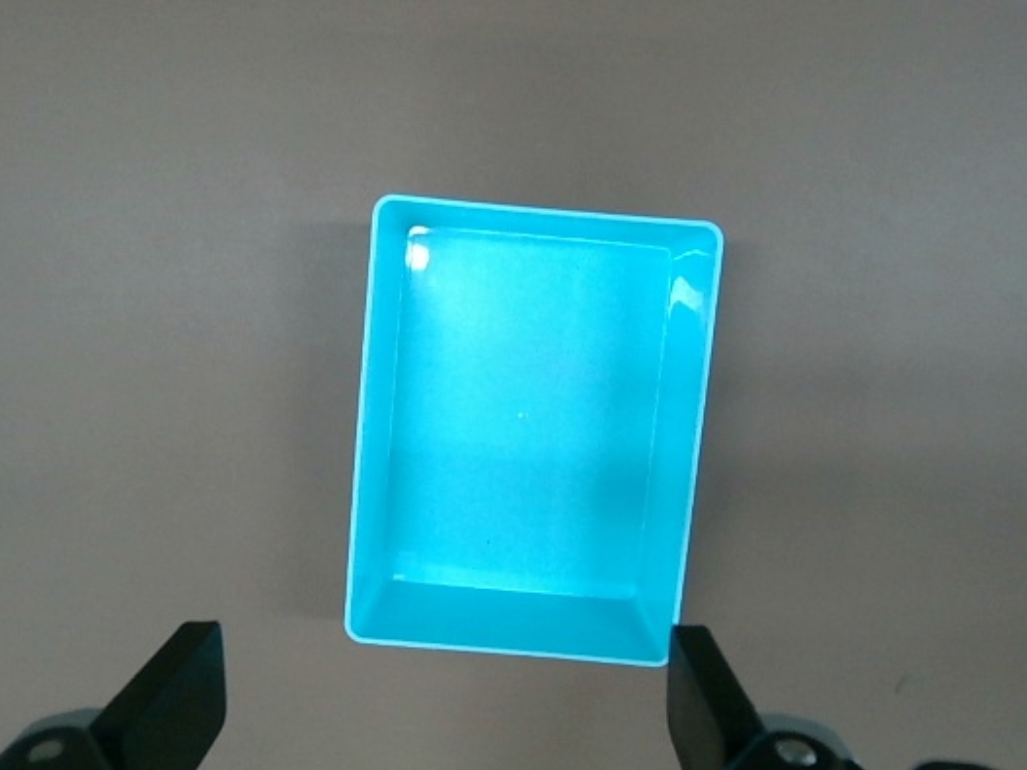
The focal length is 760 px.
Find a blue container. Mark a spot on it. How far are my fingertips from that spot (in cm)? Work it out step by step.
Where the fingertips would meet: pixel (445, 668), depth ≈ 16.4 cm
Blue container: pixel (525, 435), depth ≈ 63.4 cm
Forward = object depth - fingertip depth = 63.4 - 16.4 = 47.0 cm
Right of the fingertips ≈ 3.7 cm
Down from the fingertips ≈ -1.8 cm
Straight-line distance = √(forward² + right² + down²) = √(47.0² + 3.7² + (-1.8)²) = 47.2 cm
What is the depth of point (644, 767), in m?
0.664
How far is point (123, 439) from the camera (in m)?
0.634
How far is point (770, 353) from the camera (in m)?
0.627
